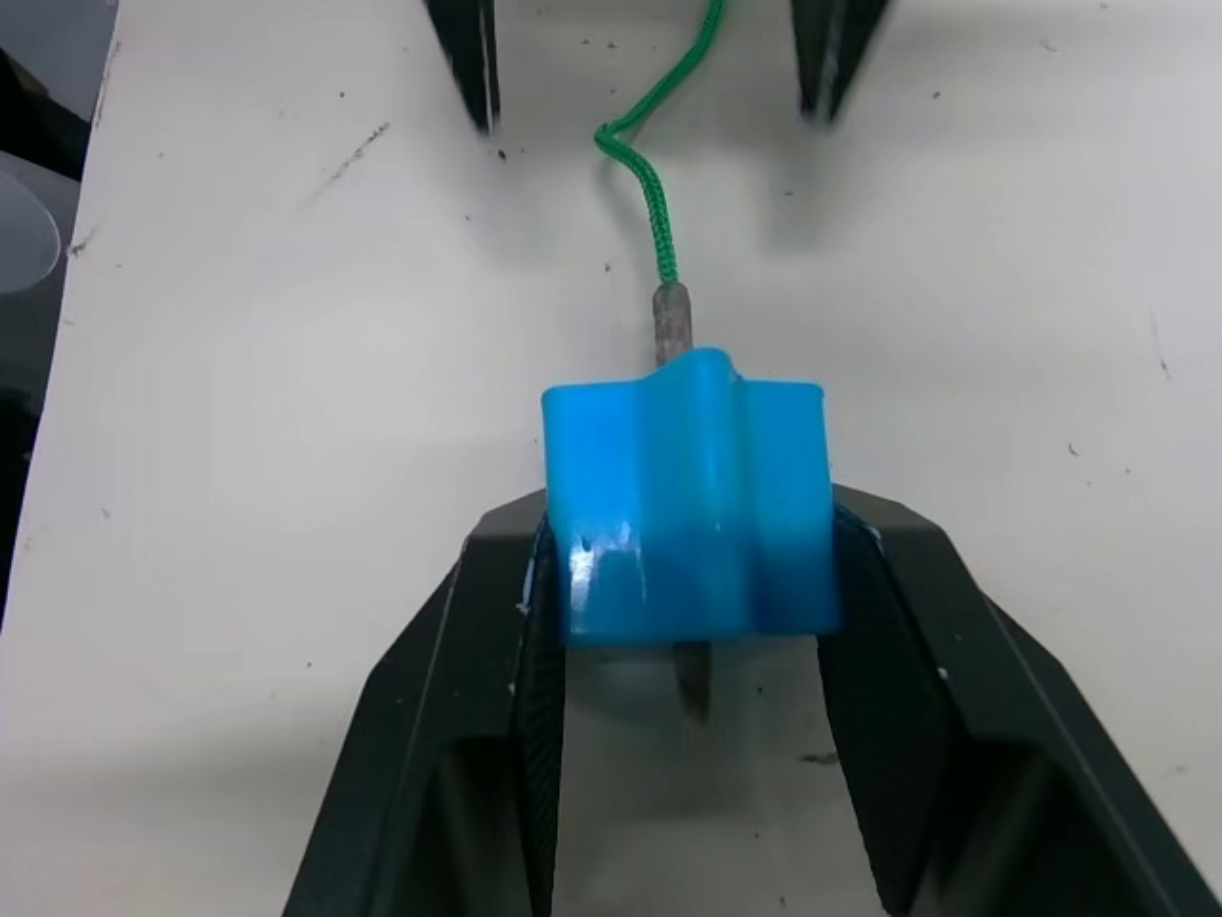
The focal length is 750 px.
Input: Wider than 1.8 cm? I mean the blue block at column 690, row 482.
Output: yes
